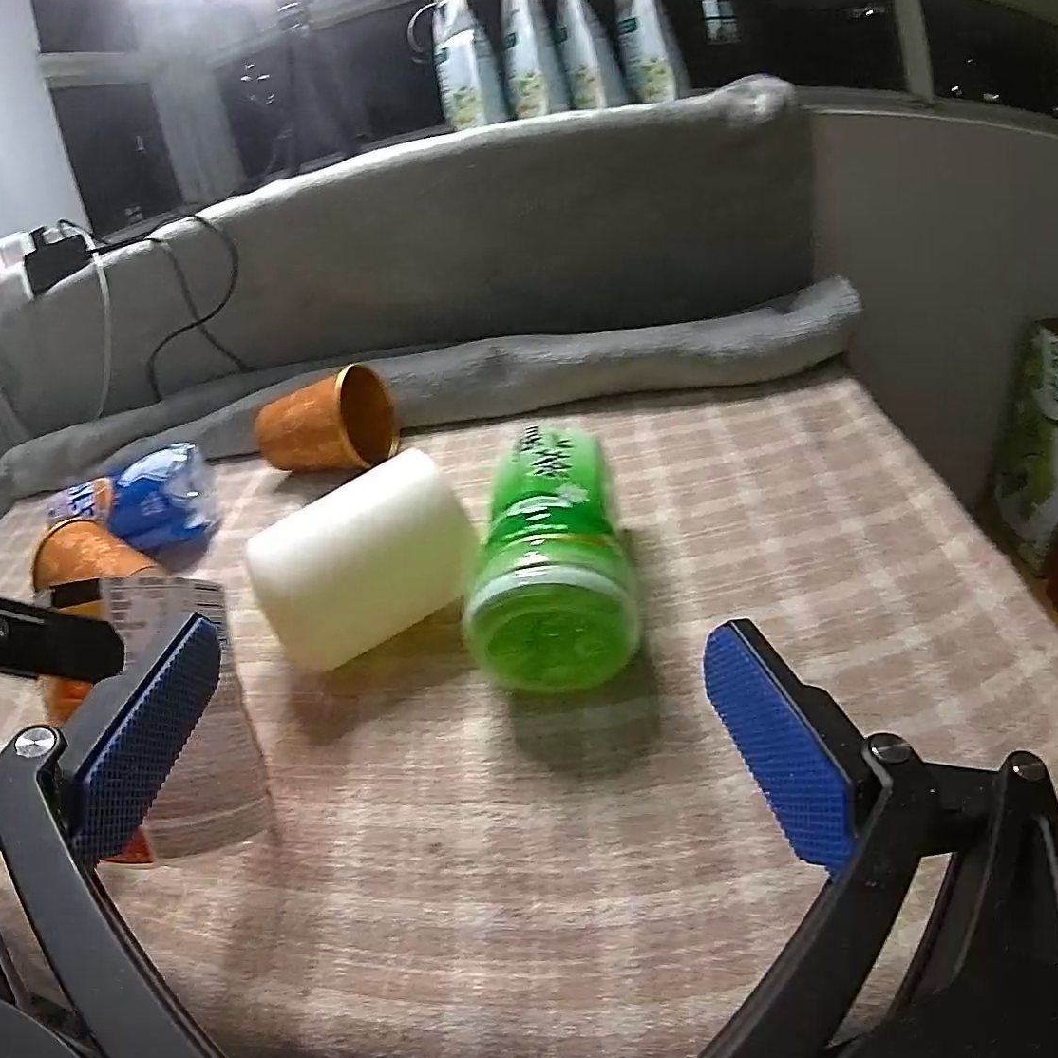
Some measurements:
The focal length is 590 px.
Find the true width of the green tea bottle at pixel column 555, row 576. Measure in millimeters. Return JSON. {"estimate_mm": 57}
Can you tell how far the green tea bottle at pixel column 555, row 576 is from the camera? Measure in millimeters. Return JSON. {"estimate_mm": 181}
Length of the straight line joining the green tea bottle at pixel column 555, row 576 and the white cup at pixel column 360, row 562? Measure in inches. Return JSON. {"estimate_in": 3.2}
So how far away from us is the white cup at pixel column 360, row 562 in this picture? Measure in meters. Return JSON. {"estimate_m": 0.223}
